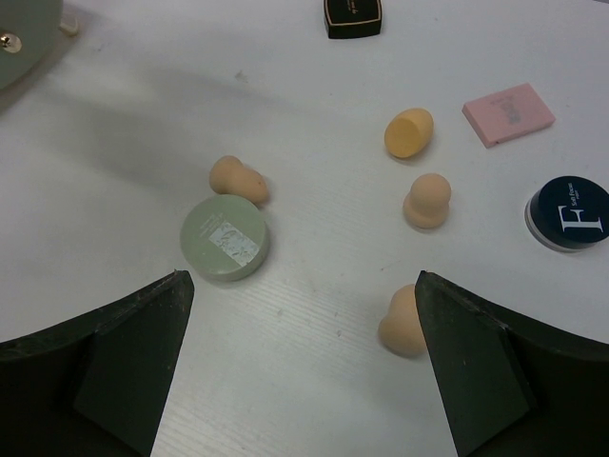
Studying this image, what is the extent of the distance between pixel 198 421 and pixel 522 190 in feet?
1.146

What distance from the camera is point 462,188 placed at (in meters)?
0.355

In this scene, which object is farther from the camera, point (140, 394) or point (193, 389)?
point (193, 389)

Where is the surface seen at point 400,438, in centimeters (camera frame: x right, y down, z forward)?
(7.4, 15.9, 28.0)

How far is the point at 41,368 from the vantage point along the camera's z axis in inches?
2.62

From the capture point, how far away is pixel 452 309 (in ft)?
0.360

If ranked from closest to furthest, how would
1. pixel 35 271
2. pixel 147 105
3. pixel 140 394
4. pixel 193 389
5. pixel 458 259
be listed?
pixel 140 394 → pixel 193 389 → pixel 458 259 → pixel 35 271 → pixel 147 105

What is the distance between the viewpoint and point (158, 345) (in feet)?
0.383

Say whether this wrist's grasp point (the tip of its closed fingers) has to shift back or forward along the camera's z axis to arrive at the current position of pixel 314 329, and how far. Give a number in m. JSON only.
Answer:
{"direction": "forward", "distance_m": 0.166}

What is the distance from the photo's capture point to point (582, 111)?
1.235ft

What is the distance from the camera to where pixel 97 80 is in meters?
0.445

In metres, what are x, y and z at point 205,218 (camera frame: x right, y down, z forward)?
(-0.085, -0.008, 0.333)

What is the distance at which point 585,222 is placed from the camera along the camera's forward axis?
30.7cm

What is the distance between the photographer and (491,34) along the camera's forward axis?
1.396ft

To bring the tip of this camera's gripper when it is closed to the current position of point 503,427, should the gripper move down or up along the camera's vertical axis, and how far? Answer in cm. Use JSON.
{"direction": "down", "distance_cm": 2.3}

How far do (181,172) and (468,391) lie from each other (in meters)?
0.347

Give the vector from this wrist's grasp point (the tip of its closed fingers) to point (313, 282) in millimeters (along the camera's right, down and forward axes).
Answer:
(11, 28, 182)

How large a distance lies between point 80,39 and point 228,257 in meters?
0.381

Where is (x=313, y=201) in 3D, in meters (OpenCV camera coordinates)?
(0.012, -0.025, 0.361)

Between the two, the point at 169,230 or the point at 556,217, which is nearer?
the point at 556,217

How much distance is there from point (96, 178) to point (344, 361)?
1.016 feet

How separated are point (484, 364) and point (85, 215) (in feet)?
1.280

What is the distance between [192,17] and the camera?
18.70 inches

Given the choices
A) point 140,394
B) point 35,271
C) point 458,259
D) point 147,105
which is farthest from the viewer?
point 147,105

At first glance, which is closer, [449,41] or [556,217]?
[556,217]

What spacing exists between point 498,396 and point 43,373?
0.093 metres

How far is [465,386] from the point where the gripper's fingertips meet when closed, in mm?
69
